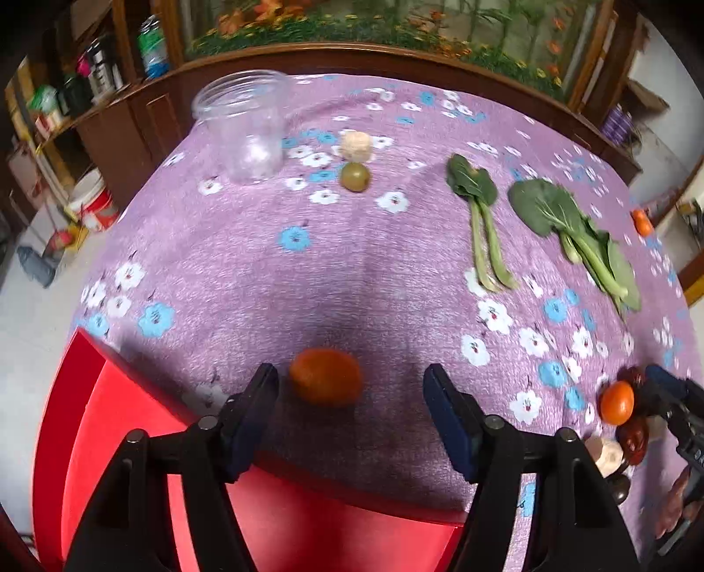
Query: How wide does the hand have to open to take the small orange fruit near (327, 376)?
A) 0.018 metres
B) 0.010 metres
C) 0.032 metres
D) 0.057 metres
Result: C
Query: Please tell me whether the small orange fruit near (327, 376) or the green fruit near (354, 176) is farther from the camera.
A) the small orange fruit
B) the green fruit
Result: B
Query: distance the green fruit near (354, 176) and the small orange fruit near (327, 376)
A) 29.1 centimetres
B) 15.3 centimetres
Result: B
